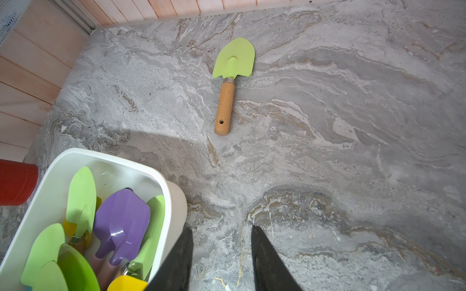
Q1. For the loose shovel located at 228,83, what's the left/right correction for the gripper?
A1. Right: 0.5 cm.

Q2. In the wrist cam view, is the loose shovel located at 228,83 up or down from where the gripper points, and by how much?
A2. Up: 5.2 cm.

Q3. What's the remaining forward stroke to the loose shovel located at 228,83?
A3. 21.0 cm.

